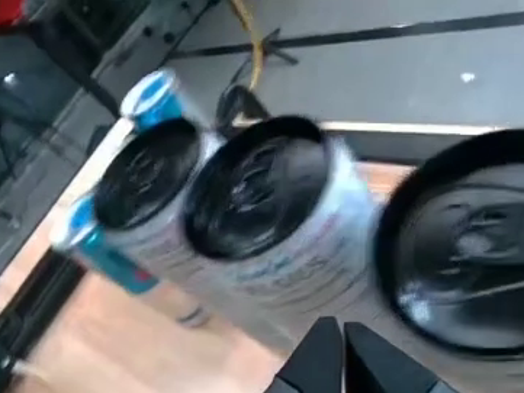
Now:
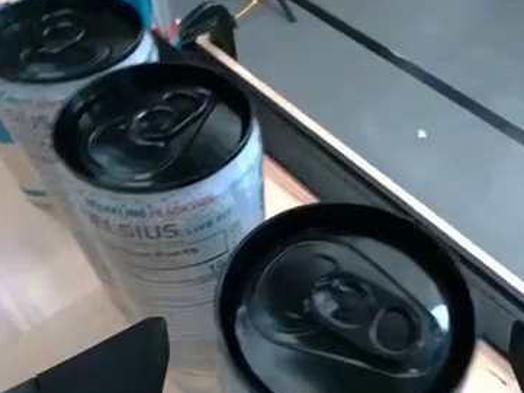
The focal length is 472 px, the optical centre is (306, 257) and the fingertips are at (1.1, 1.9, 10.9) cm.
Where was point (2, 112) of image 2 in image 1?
[138, 256]
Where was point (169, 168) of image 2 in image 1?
[286, 214]
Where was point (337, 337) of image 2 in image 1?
[502, 268]
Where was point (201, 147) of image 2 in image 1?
[299, 181]
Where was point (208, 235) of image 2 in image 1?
[349, 250]
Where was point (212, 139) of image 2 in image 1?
[304, 170]
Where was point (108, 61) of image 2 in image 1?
[188, 168]
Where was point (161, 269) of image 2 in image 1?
[327, 301]
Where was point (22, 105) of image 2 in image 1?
[150, 240]
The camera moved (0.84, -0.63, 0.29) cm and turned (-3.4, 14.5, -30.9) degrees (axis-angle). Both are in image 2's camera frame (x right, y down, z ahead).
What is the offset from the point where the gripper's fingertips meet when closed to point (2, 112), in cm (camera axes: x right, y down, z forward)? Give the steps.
Same point in image 1: (138, 256)
Lens distortion: small, but there's too little parallax to triangulate reliably
Depth by eye ≈ 15.3 cm
Right of the camera ≈ -10.0 cm
Down from the camera ≈ -4.8 cm
From the fingertips = (right, down, depth) - fingertips = (-10.0, -4.8, 15.3) - (1.1, 1.9, 10.9) = (-11.1, -6.7, 4.4) cm
Between the fingers? no
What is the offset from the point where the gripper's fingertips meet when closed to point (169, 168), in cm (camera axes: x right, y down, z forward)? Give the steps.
Same point in image 1: (286, 214)
Lens distortion: small
Without the rotation = (286, 214) rotated by (3.4, -14.5, 30.9) degrees = (202, 148)
Shift in x = 202 - 169 = 33 px
Pixels from centre = 202 - 306 = -104 px
Depth = (focal length · move right - pixels from centre · move ahead) / shift = (472 · 0.84 - (-104) · 0.29) / 33 = (396.48 - (-30.16)) / 33 = 426.64 / 33 = 12.9 cm
Right of the camera = (x - centre x) · depth / focal length = (169 - 306) · 12.9 / 472 = -3.7 cm
Down from the camera = (y - centre y) · depth / focal length = (168 - 257) · 12.9 / 472 = -2.4 cm
From the fingertips = (right, down, depth) - fingertips = (-3.7, -2.4, 12.9) - (1.1, 1.9, 10.9) = (-4.8, -4.3, 2.0) cm
Between the fingers? no
